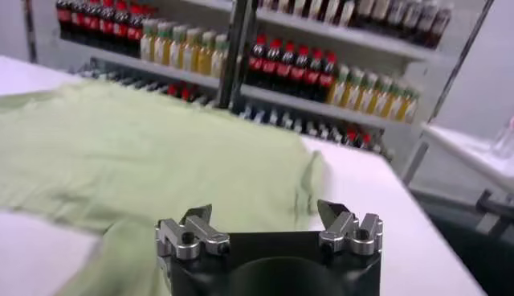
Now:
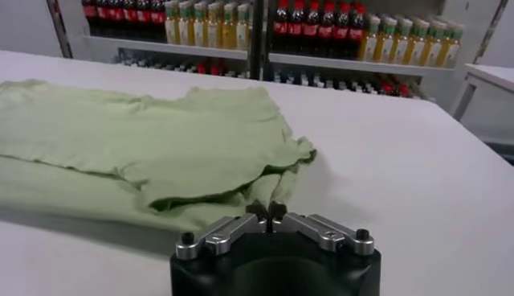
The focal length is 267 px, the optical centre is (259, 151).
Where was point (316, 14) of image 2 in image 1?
[290, 56]
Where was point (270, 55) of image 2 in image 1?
[242, 87]
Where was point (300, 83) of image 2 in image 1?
[269, 118]
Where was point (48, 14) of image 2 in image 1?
[20, 11]
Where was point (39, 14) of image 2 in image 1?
[11, 8]
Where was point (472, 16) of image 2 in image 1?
[428, 81]
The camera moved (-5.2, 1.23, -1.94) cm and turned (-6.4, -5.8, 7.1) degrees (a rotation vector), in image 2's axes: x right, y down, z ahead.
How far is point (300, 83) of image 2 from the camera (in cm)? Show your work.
Match in image 1: (269, 118)
Lens distortion: small
Without the rotation = (269, 118) rotated by (6.4, 5.8, -7.1) degrees = (291, 84)
Shift in x = 291 − 300 = -9 px, too small to triangulate
Depth by eye ≈ 141.2 cm
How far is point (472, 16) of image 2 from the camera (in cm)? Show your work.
Match in image 1: (428, 81)
Lens distortion: small
Without the rotation = (428, 81) rotated by (6.4, 5.8, -7.1) degrees = (464, 16)
Shift in x = 464 − 472 = -8 px, too small to triangulate
Depth by eye ≈ 117.2 cm
